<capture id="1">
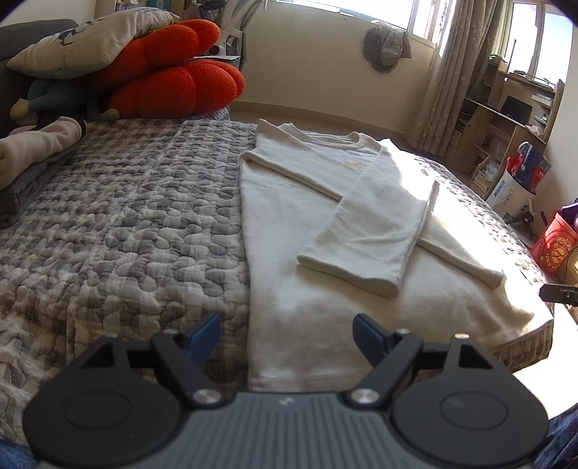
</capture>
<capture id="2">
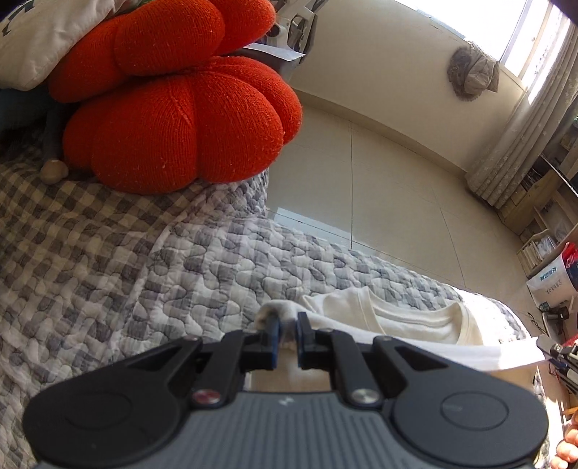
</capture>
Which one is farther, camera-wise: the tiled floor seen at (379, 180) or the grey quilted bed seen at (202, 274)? The tiled floor.
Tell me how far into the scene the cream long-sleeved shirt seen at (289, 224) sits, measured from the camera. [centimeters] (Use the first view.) 25.2 centimeters.
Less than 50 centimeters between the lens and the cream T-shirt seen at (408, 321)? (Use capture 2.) Yes.
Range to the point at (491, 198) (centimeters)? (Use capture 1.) 151.7 centimeters.
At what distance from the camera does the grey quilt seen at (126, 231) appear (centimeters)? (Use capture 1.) 21.3 centimeters.
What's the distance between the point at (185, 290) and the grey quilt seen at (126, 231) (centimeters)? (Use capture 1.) 9.3 centimeters.
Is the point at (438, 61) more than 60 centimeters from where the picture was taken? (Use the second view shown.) Yes.
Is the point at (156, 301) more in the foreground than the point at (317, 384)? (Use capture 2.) No.
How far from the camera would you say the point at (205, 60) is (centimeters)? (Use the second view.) 26.5 centimeters.
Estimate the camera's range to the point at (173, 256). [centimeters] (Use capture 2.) 23.1 centimeters.
